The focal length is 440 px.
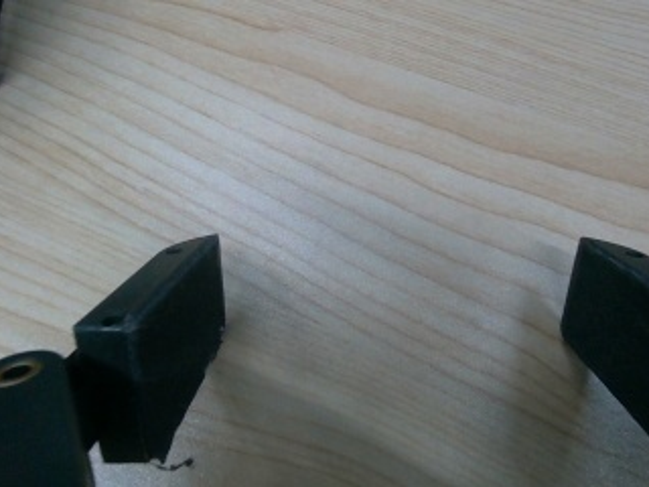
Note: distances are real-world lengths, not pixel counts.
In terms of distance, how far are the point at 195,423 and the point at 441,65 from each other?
4.88 inches

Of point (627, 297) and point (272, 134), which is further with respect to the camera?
point (272, 134)

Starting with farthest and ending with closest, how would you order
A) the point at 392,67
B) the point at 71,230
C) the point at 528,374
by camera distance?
the point at 392,67
the point at 71,230
the point at 528,374

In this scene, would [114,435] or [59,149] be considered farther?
[59,149]

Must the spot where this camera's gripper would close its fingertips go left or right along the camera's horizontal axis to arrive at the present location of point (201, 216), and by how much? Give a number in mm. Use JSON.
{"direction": "left", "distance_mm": 48}

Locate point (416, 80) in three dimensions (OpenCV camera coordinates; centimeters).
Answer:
(2.9, -5.1, 13.7)

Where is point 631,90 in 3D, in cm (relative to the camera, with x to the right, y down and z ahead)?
(9.6, -4.8, 13.1)

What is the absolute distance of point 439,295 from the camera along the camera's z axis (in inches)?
4.17

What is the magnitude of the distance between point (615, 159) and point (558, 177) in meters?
0.019

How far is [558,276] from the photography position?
0.348 feet

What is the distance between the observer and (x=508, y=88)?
0.439ft

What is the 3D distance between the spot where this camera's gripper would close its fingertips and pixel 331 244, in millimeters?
15

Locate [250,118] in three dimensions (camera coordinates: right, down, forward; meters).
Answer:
(-0.022, -0.037, 0.133)

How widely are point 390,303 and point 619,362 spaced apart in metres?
0.048

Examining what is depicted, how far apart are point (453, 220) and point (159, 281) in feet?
0.244

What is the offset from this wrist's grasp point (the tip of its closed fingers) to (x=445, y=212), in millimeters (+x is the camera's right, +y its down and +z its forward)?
(17, -15, 4)

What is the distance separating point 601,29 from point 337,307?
0.132 m

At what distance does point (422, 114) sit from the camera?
131 millimetres

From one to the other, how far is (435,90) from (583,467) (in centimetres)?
10.7

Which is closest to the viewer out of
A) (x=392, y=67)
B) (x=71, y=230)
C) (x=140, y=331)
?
(x=140, y=331)

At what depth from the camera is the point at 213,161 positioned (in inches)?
4.99

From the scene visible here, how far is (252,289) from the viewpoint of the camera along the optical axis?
0.359ft

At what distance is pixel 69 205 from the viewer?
0.403ft

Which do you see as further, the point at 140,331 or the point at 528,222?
the point at 528,222

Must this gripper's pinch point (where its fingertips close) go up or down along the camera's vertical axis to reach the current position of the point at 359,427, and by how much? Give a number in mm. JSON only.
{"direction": "down", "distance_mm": 33}

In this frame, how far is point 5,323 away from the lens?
10.9 cm

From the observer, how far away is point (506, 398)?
9.5 centimetres
